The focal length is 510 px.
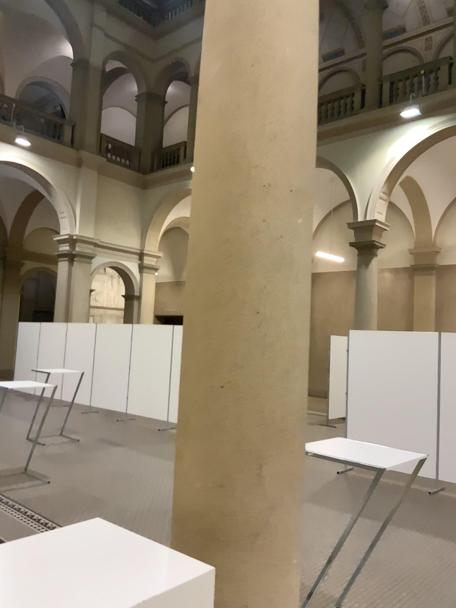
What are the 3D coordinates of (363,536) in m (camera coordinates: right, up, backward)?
(1.18, -2.07, -4.39)

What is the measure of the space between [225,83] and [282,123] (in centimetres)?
29

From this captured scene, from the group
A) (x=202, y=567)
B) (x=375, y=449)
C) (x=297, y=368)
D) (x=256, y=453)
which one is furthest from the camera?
(x=375, y=449)

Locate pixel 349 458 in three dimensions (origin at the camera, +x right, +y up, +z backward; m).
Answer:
(0.67, -0.88, -2.79)

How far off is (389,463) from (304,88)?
2005 millimetres

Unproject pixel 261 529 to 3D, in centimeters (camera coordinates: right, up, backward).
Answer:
(12, -84, -184)

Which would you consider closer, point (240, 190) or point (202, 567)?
point (202, 567)

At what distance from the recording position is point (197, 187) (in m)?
2.08

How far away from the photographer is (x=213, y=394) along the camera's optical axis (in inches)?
74.9

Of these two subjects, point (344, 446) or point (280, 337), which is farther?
point (344, 446)

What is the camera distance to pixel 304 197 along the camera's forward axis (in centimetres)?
206

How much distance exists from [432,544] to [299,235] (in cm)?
369

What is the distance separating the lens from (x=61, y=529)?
1.73 metres

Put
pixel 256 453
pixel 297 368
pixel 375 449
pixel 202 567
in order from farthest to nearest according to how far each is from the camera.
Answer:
pixel 375 449
pixel 297 368
pixel 256 453
pixel 202 567

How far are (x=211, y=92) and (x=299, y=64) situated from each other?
1.22 feet

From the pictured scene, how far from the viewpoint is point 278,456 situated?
1.89 metres

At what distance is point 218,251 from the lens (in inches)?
76.8

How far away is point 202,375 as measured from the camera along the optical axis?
1932mm

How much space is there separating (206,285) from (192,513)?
85cm

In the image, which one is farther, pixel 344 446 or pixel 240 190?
pixel 344 446

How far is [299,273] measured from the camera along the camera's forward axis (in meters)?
2.01

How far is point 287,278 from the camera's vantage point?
1967mm

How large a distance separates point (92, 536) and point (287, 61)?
6.21 ft
